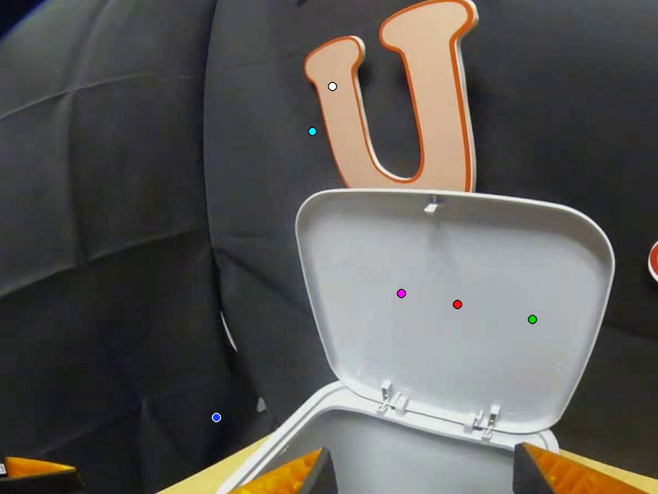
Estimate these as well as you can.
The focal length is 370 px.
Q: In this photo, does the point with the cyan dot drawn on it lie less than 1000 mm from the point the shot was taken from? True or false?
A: True.
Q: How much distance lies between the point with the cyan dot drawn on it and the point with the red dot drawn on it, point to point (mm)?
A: 413
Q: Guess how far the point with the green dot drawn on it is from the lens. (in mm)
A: 170
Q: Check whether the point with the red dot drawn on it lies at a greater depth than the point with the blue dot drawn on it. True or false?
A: False.
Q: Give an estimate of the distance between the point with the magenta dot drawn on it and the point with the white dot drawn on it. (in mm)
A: 382
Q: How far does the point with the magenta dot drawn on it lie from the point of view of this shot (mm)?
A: 214
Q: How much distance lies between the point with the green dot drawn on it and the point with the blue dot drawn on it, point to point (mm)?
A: 909
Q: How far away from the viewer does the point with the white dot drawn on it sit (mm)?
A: 460
